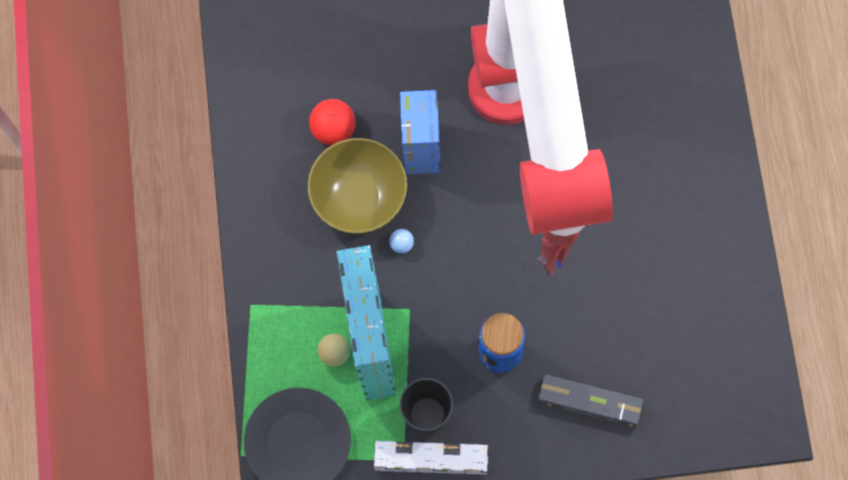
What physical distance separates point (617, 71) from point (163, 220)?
1.187 metres

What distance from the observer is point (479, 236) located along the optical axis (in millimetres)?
2997

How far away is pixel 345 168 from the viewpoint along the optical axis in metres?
3.024

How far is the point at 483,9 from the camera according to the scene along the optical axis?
311.8 cm

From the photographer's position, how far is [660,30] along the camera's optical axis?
3.098 metres

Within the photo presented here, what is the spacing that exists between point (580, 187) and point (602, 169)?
0.041 meters

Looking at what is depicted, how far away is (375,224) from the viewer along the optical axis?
298.2cm

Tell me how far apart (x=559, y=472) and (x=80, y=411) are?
32.99 inches

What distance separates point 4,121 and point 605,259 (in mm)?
1337

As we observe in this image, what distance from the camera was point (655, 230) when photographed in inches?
117.80

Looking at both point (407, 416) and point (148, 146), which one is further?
point (148, 146)

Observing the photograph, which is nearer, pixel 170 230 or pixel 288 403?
pixel 288 403

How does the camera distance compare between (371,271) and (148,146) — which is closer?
(371,271)

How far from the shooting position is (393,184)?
3.005 m

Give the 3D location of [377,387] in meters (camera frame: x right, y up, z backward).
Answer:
(-0.078, -0.249, -2.825)

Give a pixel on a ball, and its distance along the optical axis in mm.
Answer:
(401,241), 2954 mm

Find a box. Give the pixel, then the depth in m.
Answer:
(366, 322), 2.652 m

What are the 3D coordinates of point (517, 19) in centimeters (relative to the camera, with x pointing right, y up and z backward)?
(13.2, 31.2, -237.0)

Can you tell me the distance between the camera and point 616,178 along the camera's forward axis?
3021 mm
